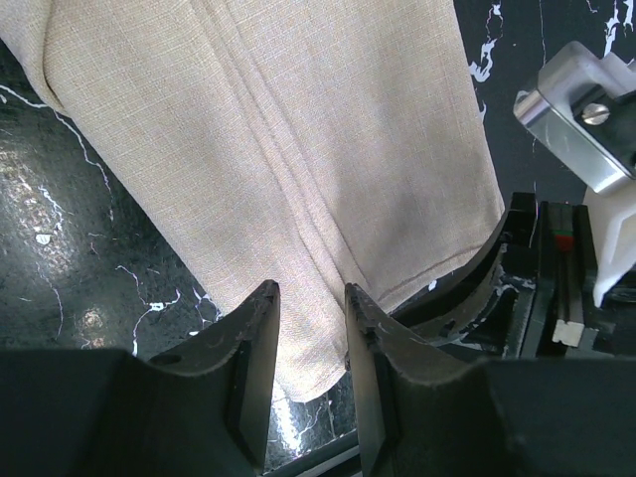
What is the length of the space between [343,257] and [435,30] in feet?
0.419

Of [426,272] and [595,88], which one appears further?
[426,272]

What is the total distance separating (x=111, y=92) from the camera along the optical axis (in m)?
0.137

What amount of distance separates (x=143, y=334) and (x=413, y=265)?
6.44 inches

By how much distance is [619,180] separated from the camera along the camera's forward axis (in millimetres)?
111

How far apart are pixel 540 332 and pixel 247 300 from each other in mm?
95

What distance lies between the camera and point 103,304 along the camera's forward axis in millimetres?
182

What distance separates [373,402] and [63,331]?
166mm

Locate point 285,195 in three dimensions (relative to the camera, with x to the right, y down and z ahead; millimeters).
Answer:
(-17, -24, 195)

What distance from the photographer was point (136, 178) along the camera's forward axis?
0.493ft

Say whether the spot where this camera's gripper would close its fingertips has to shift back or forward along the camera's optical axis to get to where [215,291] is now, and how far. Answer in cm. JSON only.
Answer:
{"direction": "forward", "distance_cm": 3.1}

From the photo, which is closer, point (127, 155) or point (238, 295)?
point (127, 155)

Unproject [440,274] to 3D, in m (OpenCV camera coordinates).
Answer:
(0.081, 0.022, 0.259)

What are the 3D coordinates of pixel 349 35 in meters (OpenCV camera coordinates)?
(0.014, -0.100, 0.185)

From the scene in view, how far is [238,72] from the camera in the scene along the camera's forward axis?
0.554ft

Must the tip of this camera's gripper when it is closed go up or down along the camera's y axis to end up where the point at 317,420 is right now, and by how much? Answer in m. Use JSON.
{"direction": "down", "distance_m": 0.103}

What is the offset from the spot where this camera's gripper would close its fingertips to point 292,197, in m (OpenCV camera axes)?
(-0.012, -0.042, 0.049)

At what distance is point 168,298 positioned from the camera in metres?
0.194

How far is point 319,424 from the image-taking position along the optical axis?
0.875ft

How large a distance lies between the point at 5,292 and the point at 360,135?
180 millimetres

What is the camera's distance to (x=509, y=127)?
245 mm

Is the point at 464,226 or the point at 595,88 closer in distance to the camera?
the point at 595,88

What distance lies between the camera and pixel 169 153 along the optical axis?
153 millimetres

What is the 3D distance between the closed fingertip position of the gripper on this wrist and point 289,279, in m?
0.054

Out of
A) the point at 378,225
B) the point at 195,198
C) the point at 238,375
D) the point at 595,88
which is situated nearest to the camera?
the point at 238,375

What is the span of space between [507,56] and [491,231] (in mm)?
104

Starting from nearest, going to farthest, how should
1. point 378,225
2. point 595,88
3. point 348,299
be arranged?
point 595,88
point 348,299
point 378,225
